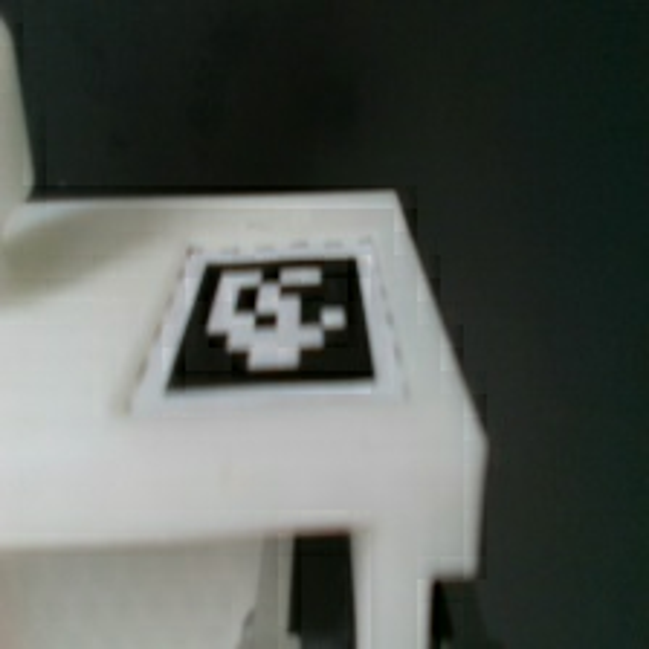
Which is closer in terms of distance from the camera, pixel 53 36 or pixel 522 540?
pixel 53 36

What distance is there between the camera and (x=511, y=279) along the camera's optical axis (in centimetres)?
13.1

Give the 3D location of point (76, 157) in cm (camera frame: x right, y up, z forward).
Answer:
(-6.5, 2.4, 11.9)

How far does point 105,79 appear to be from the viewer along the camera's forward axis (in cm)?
11.5

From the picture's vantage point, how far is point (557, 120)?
0.121m

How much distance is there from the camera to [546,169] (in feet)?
0.408

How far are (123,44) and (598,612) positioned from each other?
181 mm

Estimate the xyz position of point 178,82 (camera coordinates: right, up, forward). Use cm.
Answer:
(-3.8, 3.4, 11.6)

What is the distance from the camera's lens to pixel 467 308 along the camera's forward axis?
0.436 feet

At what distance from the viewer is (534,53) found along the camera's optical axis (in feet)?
0.384

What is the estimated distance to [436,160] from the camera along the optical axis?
0.402 ft

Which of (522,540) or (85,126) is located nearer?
(85,126)

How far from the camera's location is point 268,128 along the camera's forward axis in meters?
0.119

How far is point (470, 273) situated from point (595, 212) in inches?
1.38

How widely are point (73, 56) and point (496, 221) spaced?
11.2cm

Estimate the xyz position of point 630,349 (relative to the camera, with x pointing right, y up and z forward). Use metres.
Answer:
(0.090, -0.005, 0.138)

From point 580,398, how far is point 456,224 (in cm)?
5.3

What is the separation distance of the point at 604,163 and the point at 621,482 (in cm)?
6.2

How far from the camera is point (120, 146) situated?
0.390 feet

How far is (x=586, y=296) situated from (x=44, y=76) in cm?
15.0

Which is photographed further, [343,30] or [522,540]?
[522,540]
